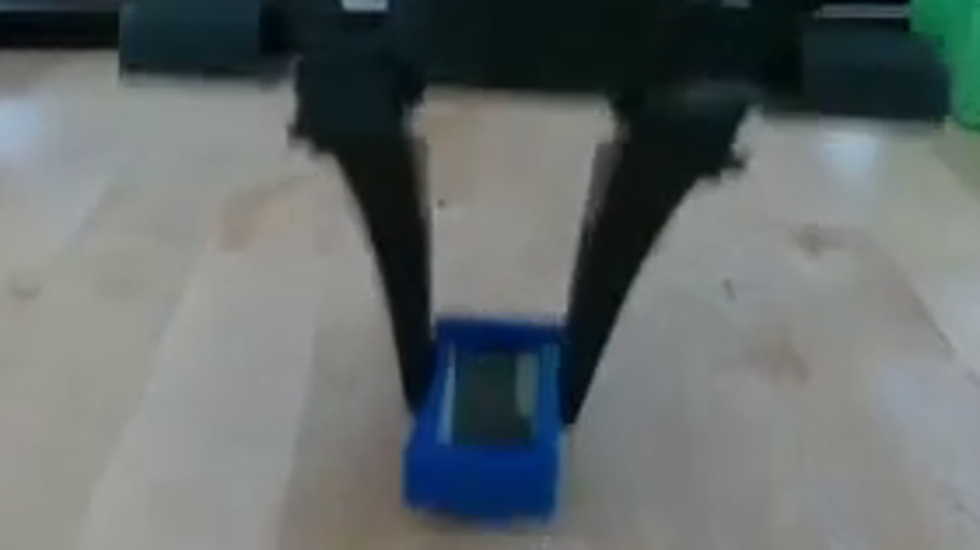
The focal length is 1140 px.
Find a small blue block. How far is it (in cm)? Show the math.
Position in the image: (484, 481)
Edge pixels: (418, 415), (561, 425)
Span in pixels = √((561 - 418)² + (425 - 415)²) = 143 px
Real span ≈ 3.3 cm
Depth = focal length × real span / span in pixels = 1140 × 3.3 / 143 = 26.3 cm
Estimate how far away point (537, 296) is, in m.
0.360
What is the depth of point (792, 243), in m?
0.389
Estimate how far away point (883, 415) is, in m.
0.303
